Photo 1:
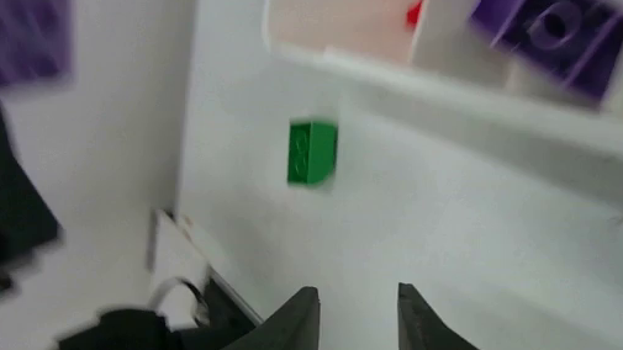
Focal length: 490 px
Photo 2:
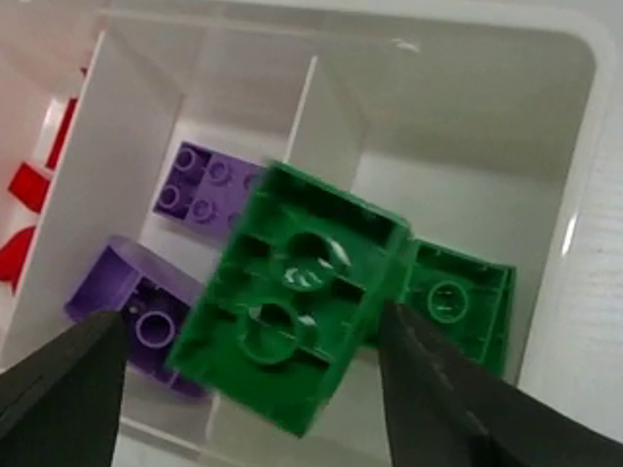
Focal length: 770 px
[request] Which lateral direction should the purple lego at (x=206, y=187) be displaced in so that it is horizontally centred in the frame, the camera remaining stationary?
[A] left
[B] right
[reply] B
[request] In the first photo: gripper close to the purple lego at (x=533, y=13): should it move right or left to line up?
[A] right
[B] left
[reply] A
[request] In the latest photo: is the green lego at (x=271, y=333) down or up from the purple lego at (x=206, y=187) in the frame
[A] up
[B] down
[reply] B
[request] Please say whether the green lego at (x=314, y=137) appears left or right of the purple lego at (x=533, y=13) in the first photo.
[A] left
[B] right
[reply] A
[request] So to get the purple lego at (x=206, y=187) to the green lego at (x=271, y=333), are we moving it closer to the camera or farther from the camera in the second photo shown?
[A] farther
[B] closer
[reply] B
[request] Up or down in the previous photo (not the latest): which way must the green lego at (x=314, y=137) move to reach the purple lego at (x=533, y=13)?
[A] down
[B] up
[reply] B
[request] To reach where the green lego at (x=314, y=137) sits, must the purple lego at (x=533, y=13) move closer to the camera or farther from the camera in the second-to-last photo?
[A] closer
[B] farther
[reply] B
